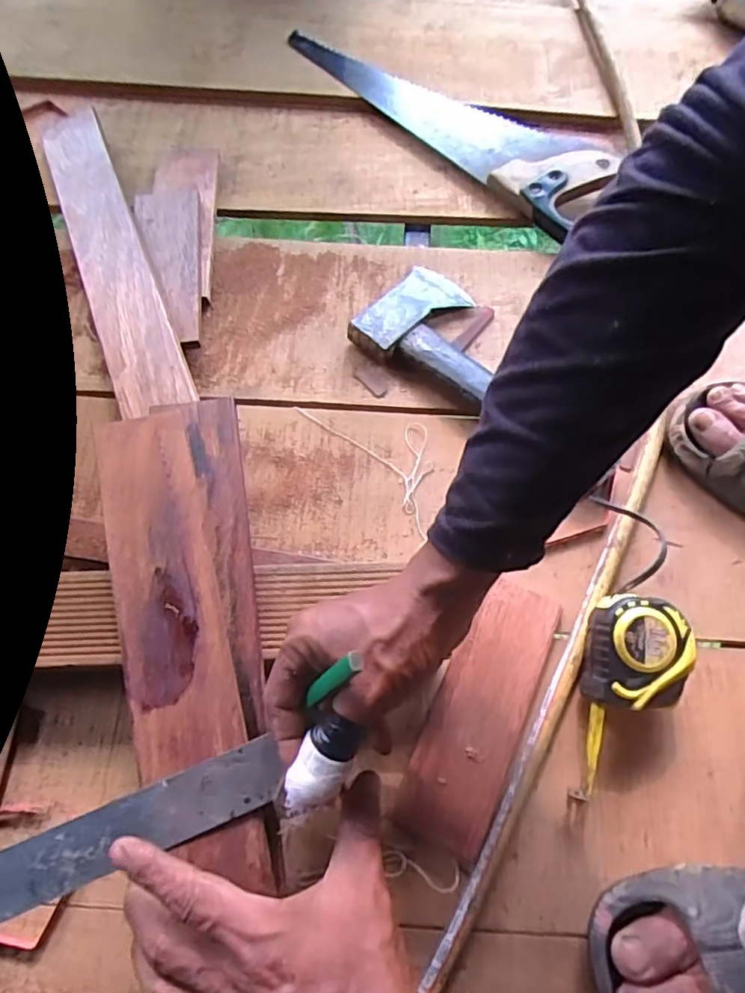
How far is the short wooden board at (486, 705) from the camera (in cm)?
43.3
